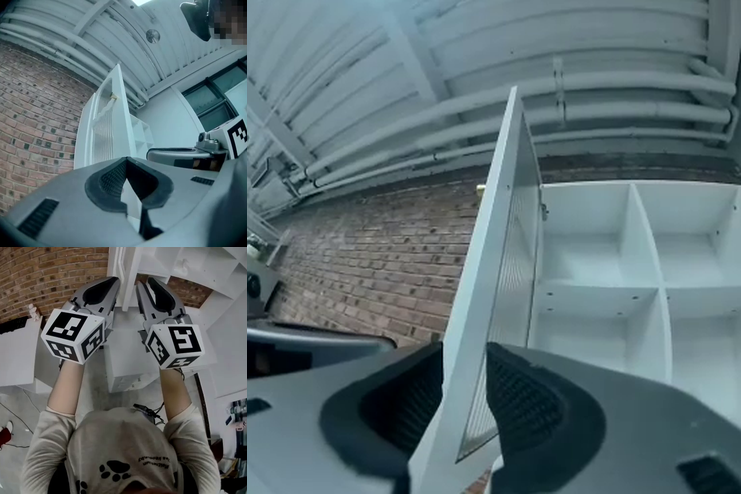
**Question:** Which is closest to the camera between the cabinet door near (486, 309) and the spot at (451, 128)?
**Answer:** The cabinet door near (486, 309)

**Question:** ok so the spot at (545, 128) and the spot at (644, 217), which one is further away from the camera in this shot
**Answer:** The spot at (545, 128)

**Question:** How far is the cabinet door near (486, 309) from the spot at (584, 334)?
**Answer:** Approx. 0.503 metres

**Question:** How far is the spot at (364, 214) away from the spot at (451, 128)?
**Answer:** Approx. 0.918 metres

